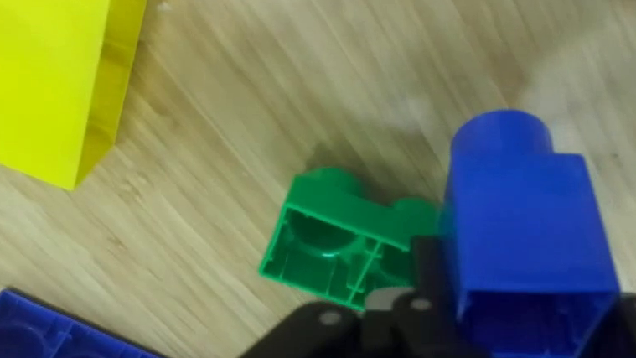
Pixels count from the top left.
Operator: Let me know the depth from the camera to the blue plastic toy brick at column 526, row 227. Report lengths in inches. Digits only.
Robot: 5.3
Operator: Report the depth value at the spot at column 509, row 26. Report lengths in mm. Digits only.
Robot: 186
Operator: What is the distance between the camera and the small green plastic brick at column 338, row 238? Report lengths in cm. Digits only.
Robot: 21.7
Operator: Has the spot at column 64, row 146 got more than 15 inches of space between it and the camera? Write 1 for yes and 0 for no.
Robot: 0
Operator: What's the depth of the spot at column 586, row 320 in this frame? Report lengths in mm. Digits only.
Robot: 130
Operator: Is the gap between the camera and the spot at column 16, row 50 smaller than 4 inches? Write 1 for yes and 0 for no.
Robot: 0
